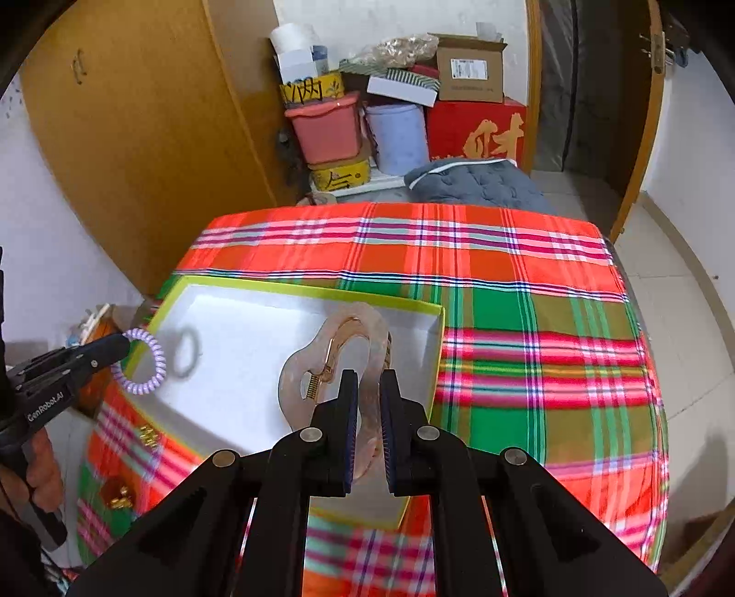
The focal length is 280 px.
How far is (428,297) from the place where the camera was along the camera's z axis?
9.53 inches

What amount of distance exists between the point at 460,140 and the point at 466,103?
151 millimetres

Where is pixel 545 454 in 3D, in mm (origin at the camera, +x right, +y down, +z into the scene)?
(123, 101, 146)

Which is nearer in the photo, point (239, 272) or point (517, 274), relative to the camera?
point (517, 274)

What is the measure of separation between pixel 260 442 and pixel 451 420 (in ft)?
0.459

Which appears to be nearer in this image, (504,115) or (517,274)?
(517,274)

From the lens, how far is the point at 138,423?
7.92 inches

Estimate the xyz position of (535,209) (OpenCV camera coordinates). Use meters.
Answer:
(0.432, -0.251, 0.595)

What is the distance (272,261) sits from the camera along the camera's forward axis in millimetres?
306

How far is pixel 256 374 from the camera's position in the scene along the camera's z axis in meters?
0.220

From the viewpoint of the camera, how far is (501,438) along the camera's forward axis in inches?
6.35

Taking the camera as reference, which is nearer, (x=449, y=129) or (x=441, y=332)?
(x=441, y=332)

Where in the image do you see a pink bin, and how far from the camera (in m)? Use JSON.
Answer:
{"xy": [326, 128], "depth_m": 0.720}

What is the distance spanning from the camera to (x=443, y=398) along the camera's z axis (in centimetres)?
18.8

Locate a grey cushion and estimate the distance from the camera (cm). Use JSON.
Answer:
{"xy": [478, 181], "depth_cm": 69.7}

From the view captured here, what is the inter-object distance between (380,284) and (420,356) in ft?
0.268

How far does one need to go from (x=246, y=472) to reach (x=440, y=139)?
105.4cm

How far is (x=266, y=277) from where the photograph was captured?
29.1 centimetres

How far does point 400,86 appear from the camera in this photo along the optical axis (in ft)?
2.100
